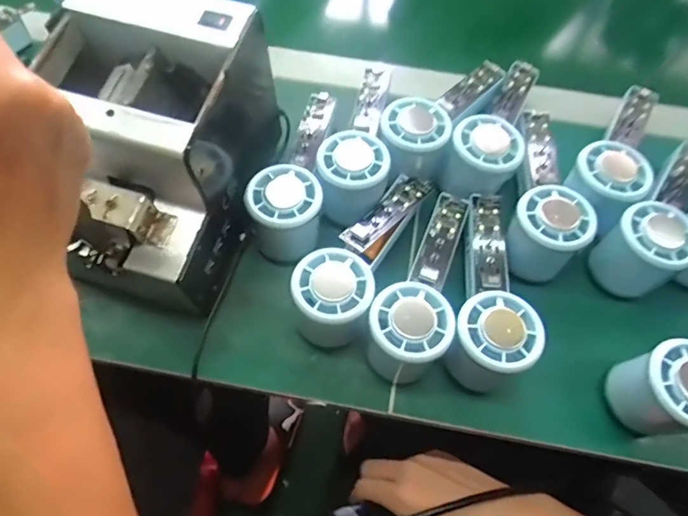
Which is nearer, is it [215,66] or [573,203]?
[215,66]

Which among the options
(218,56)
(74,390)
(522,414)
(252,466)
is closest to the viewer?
(74,390)

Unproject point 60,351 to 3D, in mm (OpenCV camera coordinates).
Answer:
(-124, 40, 217)

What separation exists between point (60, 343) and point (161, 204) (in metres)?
0.143

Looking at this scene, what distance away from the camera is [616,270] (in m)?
0.395

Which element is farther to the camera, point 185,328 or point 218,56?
point 185,328

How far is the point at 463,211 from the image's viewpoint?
39.7 centimetres

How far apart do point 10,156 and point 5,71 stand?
1.17 inches

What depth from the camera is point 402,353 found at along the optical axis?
1.060ft

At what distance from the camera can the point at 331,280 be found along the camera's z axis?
34.4 centimetres

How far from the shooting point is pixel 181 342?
1.246ft

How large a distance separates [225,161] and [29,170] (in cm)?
20.3

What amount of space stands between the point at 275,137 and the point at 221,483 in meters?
0.700

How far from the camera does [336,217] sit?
0.419 meters

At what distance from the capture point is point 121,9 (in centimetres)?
32.7

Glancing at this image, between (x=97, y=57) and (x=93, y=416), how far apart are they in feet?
0.843

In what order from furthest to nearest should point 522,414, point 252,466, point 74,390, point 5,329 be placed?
point 252,466
point 522,414
point 74,390
point 5,329

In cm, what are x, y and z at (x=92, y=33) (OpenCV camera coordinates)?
(-17.1, -15.3, 34.0)

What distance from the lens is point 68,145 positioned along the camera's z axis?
20.9cm

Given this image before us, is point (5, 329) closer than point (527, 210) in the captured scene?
Yes

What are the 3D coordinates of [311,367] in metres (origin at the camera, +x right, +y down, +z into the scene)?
(-0.025, 0.084, 0.381)

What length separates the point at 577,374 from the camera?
1.268 ft

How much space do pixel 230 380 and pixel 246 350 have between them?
0.98 inches
